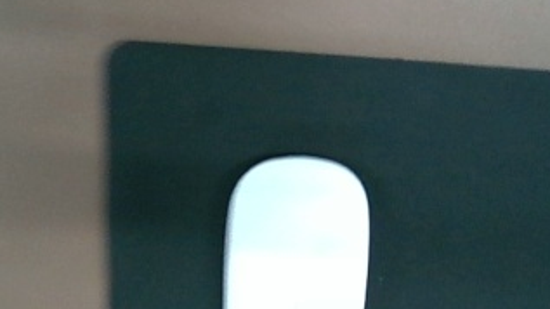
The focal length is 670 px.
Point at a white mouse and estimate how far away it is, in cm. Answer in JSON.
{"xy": [297, 214], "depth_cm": 28.4}
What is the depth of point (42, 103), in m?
0.279
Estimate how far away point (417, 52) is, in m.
0.267
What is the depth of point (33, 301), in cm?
31.1
